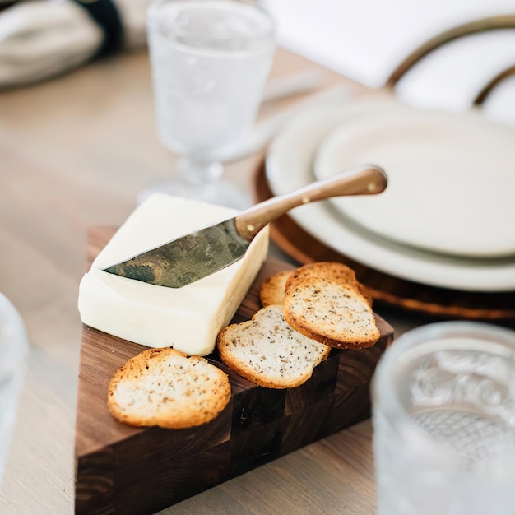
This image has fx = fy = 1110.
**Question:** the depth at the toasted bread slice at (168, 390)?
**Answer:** approx. 21.4 inches

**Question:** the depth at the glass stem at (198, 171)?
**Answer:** approx. 33.0 inches

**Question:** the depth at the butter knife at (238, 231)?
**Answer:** approx. 23.2 inches

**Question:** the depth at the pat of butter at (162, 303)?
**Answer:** approx. 22.6 inches

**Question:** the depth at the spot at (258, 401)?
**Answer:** approx. 22.0 inches

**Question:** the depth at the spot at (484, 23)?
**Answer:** approx. 41.5 inches

